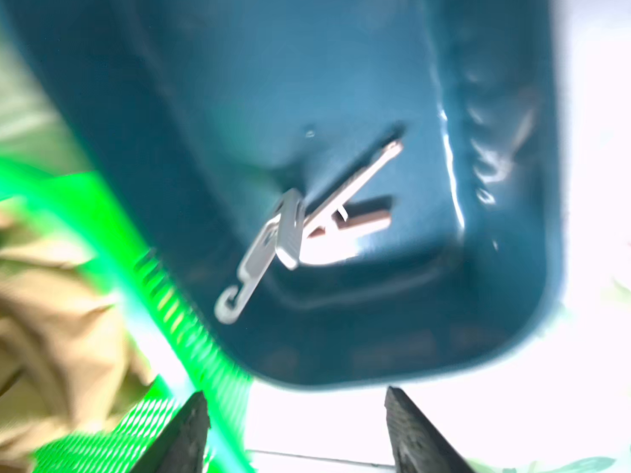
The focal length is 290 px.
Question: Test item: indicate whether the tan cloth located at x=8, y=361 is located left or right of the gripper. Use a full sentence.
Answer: Compared with the jaws, the tan cloth located at x=8, y=361 is off to the left.

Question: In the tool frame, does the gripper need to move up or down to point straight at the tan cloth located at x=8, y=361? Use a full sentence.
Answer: In the end effector's frame, pointing straight at the tan cloth located at x=8, y=361 requires the gripper to move down.

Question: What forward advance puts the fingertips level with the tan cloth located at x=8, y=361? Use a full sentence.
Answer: The forward distance from the fingertips along the gripper's axis to the tan cloth located at x=8, y=361 is 0.094 m.

